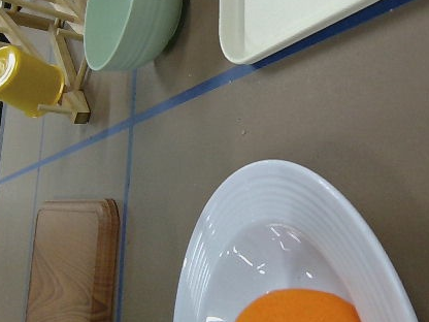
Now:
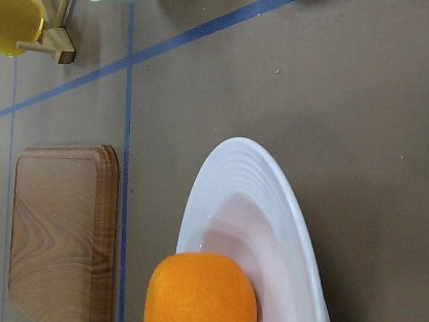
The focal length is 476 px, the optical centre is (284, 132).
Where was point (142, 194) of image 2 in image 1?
[137, 245]
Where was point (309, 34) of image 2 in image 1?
[268, 99]
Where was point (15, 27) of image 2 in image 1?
[38, 91]
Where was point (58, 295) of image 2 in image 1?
out of view
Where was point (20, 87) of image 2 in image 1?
[45, 144]
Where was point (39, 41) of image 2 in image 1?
[59, 103]
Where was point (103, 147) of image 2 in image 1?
[106, 200]
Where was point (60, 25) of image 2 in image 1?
[79, 88]
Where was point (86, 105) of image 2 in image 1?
[96, 162]
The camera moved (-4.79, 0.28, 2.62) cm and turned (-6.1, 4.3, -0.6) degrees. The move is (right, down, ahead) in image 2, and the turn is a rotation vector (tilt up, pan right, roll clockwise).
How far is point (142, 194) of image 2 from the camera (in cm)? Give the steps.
In image 1: (137, 245)
Lens distortion: small
Corrected for the turn = (137, 245) rotated by (6.1, -4.3, 0.6) degrees = (99, 193)
Disparity in x = 99 - 142 = -43 px
Pixels from centre = 99 - 284 = -185 px
Depth = (focal length * move right - pixels from centre * move ahead) / disparity = (476 * (-4.79) - (-185) * 2.62) / (-43) = (-2280.04 - (-484.7)) / (-43) = -1795.34 / (-43) = 41.8 cm
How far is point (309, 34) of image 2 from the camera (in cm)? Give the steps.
In image 1: (268, 99)
Lens distortion: small
Corrected for the turn = (268, 99) rotated by (6.1, -4.3, 0.6) degrees = (232, 47)
Disparity in x = 232 - 309 = -77 px
Pixels from centre = 232 - 284 = -52 px
Depth = (focal length * move right - pixels from centre * move ahead) / disparity = (476 * (-4.79) - (-52) * 2.62) / (-77) = (-2280.04 - (-136.24)) / (-77) = -2143.8 / (-77) = 27.8 cm
